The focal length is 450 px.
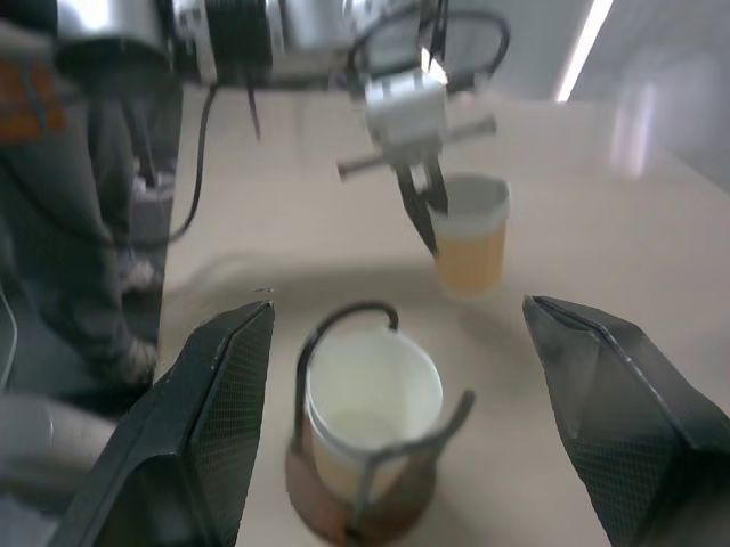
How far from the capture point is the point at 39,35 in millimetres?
254

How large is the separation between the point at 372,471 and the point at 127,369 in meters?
0.88

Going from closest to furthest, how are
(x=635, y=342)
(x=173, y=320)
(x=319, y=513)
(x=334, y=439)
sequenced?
(x=635, y=342)
(x=334, y=439)
(x=319, y=513)
(x=173, y=320)

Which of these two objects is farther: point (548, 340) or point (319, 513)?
point (319, 513)

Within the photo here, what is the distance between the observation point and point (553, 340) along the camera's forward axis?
9.0 cm

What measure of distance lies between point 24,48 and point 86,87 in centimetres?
3.5

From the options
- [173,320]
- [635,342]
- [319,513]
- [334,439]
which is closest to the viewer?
[635,342]

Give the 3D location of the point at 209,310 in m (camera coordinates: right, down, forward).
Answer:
(-0.128, 0.032, 0.388)

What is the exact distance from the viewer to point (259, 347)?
0.09 m

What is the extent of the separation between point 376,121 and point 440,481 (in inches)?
9.37

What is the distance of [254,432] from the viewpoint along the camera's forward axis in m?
0.09

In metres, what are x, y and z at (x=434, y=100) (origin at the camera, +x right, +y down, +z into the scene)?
(0.044, -0.102, 0.265)

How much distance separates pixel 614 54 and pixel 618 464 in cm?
98.0

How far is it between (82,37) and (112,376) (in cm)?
85.2

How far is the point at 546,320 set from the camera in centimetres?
9.3

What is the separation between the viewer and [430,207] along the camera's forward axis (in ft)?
1.11

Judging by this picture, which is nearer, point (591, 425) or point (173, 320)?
point (591, 425)

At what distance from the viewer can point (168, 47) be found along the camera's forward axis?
0.910 ft

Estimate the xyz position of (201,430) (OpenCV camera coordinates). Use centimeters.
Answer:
(-2.2, 2.2, 6.2)

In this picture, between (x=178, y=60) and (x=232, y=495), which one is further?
(x=178, y=60)

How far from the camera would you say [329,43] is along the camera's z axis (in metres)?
0.29

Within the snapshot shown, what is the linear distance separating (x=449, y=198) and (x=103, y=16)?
25.2cm

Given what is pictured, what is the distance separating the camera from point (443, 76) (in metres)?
0.27
